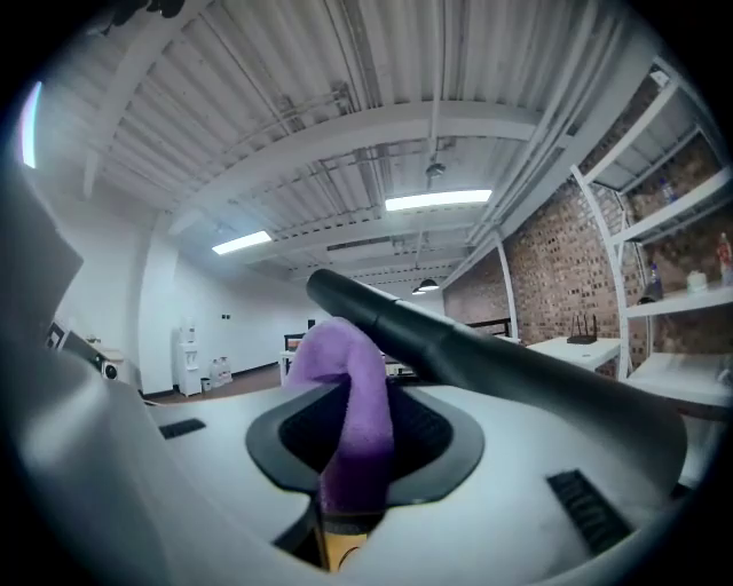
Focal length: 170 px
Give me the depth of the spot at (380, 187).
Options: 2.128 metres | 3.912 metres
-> 2.128 metres
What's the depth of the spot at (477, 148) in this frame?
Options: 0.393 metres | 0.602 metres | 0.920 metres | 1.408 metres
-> 1.408 metres
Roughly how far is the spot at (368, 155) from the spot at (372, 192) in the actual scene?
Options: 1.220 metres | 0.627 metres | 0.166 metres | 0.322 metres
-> 0.627 metres
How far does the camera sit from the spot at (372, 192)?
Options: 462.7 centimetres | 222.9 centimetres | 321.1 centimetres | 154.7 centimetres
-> 222.9 centimetres
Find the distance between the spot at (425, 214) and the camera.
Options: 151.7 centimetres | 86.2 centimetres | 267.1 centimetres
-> 267.1 centimetres
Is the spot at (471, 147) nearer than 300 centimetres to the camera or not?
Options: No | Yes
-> Yes
